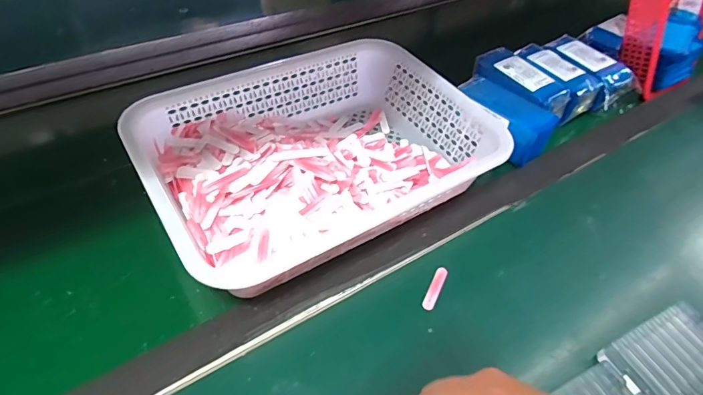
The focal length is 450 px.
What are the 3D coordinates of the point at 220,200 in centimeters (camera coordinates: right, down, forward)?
(-12.6, 0.3, 43.3)

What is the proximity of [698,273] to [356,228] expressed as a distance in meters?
0.377

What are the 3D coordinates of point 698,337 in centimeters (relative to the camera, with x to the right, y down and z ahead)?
(32.9, 13.3, 42.4)

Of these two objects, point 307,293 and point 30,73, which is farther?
point 30,73

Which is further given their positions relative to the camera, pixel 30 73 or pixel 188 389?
pixel 30 73

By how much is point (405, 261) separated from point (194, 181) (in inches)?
9.01

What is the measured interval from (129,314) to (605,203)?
52.9 cm

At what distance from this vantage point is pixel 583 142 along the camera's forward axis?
0.638 m

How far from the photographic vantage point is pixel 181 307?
0.412 m

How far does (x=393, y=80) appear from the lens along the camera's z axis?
60.9 centimetres

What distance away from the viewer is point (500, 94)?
1.934 ft

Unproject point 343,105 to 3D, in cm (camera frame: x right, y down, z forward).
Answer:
(-1.1, -12.8, 62.4)

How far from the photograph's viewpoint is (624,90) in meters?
0.675

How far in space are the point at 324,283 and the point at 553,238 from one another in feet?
0.857

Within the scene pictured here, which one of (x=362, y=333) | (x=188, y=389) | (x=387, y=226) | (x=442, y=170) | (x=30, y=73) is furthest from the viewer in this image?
(x=30, y=73)

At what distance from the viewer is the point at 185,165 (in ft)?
1.534

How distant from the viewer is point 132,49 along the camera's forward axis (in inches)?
26.70

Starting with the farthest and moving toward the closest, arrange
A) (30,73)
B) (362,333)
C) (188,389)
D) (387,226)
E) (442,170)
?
(30,73) → (442,170) → (387,226) → (362,333) → (188,389)

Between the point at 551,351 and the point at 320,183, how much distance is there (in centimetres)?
26.9

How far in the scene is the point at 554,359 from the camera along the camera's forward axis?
0.406m

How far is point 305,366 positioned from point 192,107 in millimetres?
313

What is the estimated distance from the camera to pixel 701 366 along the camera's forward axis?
0.403 m

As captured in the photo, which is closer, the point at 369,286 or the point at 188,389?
the point at 188,389
